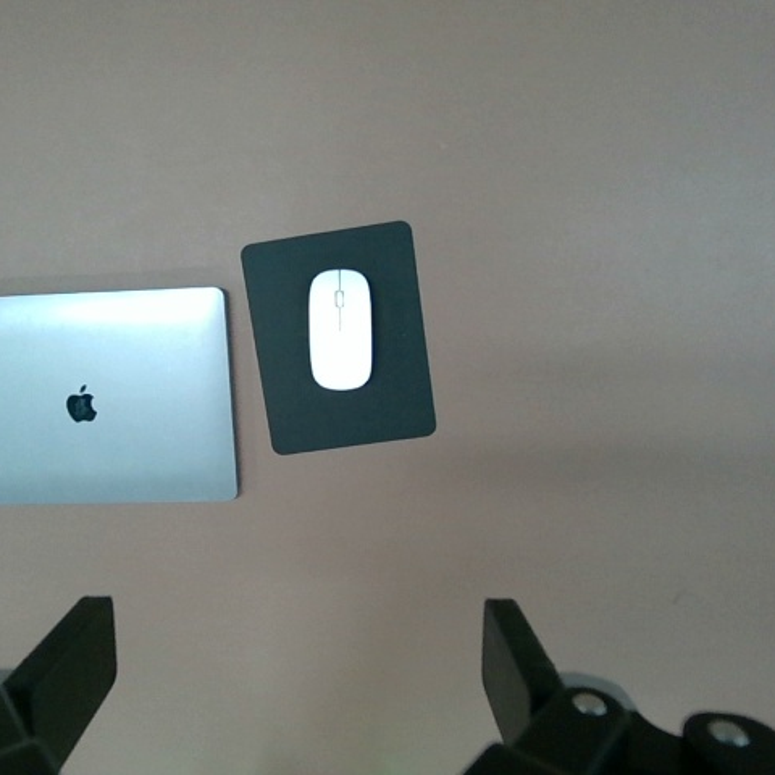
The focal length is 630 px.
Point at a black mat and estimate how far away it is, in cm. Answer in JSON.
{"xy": [286, 406], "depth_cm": 62.2}
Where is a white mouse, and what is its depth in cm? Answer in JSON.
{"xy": [341, 328], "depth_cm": 58.8}
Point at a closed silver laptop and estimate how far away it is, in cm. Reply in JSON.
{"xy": [76, 396], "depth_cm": 62.0}
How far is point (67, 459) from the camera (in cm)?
63.2
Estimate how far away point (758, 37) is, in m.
0.55
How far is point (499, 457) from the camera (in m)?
0.62
